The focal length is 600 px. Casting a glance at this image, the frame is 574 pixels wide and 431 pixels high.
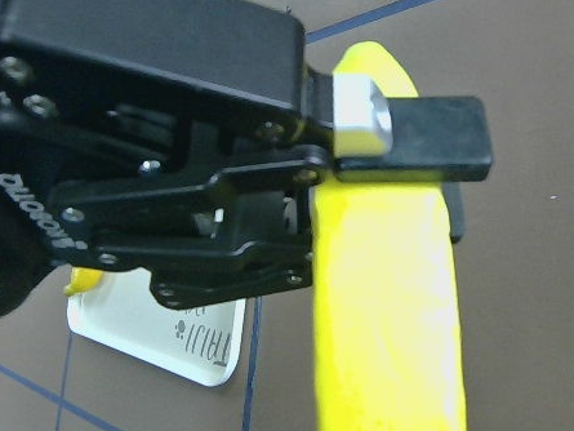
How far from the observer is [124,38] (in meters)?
0.11

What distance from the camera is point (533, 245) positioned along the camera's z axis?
338 mm

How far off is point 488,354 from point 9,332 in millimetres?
883

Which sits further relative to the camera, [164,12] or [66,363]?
[66,363]

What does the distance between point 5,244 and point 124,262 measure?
1.18 inches

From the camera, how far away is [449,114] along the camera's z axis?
135mm

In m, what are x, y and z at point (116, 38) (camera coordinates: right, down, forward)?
(-0.032, -0.033, 0.113)

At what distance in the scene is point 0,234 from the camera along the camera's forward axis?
0.16 m

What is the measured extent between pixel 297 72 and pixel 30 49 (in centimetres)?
5.0

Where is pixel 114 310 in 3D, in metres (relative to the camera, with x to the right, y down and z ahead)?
(-0.204, 0.112, 0.735)

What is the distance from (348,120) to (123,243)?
2.90 inches

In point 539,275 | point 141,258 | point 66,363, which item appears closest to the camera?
point 141,258

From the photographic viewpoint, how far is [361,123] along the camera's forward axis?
12.6 cm

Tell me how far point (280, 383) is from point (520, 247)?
23.7 centimetres

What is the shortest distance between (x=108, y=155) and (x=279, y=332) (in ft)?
1.26

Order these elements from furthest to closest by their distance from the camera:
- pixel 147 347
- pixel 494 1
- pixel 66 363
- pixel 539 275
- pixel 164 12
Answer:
pixel 66 363, pixel 147 347, pixel 494 1, pixel 539 275, pixel 164 12

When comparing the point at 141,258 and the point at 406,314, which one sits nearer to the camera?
the point at 406,314

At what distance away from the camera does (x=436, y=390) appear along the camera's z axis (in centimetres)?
12.1

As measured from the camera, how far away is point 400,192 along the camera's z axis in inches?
5.33

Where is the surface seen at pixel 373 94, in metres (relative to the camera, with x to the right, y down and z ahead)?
(0.019, -0.027, 0.129)

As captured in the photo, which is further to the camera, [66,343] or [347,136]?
[66,343]

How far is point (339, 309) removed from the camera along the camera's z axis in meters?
0.13

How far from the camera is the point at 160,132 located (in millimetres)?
135
